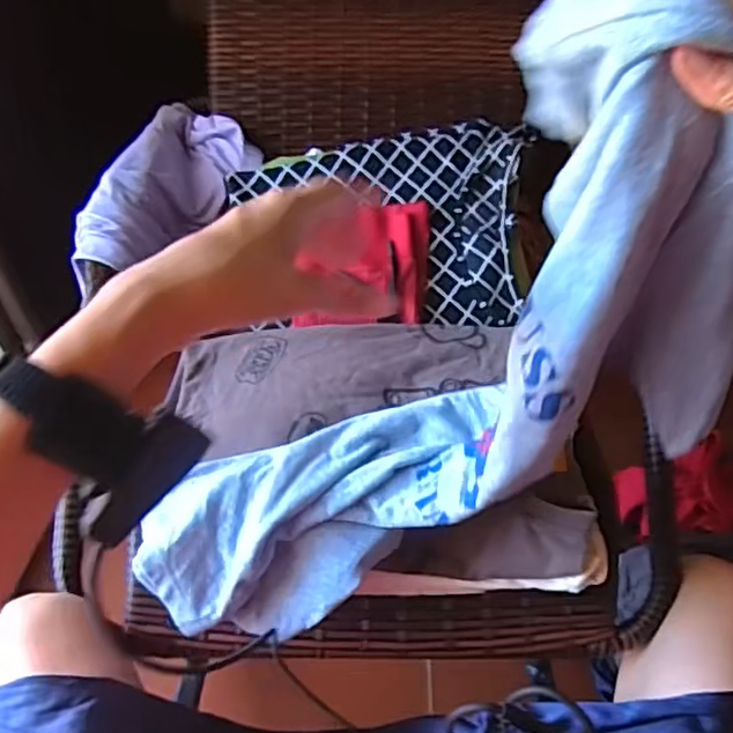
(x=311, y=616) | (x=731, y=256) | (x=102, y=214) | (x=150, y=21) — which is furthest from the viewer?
(x=150, y=21)

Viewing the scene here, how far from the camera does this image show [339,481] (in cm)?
54.8

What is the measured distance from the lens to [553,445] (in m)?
0.43

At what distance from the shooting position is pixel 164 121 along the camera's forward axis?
95.0 cm

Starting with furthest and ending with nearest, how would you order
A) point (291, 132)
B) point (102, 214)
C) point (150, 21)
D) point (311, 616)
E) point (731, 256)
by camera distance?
point (150, 21)
point (291, 132)
point (102, 214)
point (311, 616)
point (731, 256)

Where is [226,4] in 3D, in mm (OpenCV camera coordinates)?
(-185, -476, 985)

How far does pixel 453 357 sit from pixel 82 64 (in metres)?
0.85

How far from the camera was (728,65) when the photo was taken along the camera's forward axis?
0.30 meters

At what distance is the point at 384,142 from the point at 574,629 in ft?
1.77

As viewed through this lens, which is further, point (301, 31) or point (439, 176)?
point (301, 31)

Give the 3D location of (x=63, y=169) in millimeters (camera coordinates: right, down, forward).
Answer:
(-471, -303, 1141)

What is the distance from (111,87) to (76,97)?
0.292 feet

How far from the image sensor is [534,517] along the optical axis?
1.876 ft

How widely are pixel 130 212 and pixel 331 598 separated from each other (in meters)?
0.49

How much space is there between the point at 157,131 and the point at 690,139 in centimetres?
75.8

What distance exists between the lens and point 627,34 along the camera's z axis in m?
0.31

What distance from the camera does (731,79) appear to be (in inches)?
11.92

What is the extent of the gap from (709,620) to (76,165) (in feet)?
3.59

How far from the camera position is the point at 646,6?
0.31 meters

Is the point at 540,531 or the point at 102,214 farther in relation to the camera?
the point at 102,214

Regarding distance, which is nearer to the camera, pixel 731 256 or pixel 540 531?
pixel 731 256

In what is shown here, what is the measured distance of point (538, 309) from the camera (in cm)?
40.1

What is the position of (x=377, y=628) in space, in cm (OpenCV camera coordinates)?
(0.9, 22.7, 60.5)
